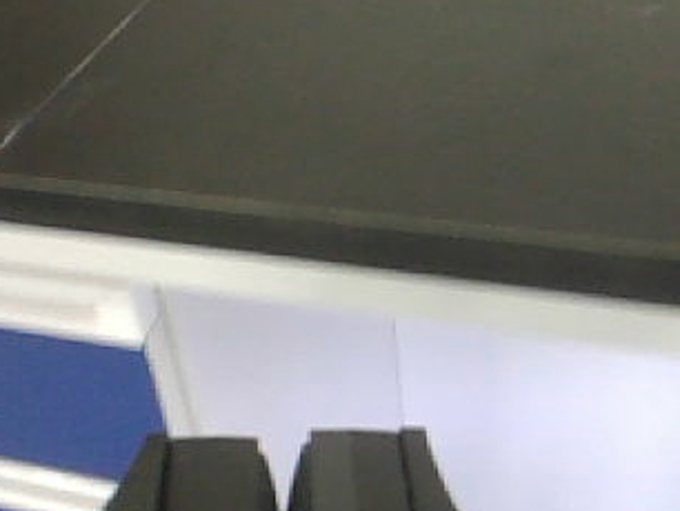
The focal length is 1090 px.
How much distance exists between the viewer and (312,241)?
396 mm

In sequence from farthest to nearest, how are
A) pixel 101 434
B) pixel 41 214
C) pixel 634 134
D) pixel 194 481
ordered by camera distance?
pixel 101 434
pixel 41 214
pixel 634 134
pixel 194 481

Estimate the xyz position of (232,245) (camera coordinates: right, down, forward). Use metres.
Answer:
(-0.041, -0.004, 0.411)

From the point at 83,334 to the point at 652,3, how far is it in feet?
0.959

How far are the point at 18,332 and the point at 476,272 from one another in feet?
0.803

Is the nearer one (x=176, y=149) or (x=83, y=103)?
(x=176, y=149)

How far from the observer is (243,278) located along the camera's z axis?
1.373 feet

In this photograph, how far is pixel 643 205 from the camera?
0.373 m

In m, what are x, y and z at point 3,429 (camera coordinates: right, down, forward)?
(-0.179, 0.093, 0.577)

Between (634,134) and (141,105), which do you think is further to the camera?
(141,105)

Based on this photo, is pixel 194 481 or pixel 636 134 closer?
pixel 194 481

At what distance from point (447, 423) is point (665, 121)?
73.9 cm

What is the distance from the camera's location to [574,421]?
1.045m

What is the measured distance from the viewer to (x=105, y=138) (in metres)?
0.445

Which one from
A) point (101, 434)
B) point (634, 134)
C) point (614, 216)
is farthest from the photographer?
point (101, 434)

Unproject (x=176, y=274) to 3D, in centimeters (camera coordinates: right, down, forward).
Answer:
(-6.5, 0.8, 43.3)

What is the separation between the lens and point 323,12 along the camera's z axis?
51.0 centimetres

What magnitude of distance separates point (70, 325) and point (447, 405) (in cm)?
65.4

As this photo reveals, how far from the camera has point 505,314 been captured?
0.382 meters

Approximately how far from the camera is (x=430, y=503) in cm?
10.6

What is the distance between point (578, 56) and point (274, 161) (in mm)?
135

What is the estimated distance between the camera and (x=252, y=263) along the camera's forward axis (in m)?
0.411

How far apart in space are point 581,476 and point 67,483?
2.055 feet
